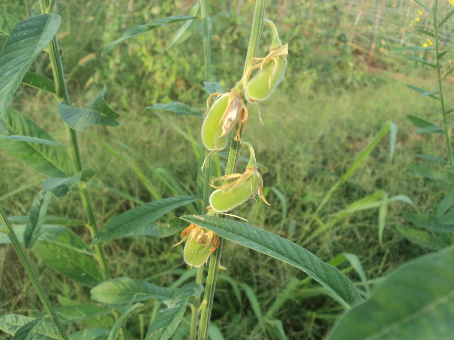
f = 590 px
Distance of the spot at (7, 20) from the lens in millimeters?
about 374 millimeters
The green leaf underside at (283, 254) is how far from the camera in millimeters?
about 294 millimeters
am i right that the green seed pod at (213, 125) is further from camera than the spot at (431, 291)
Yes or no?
yes
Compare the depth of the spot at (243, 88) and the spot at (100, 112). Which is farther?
the spot at (100, 112)
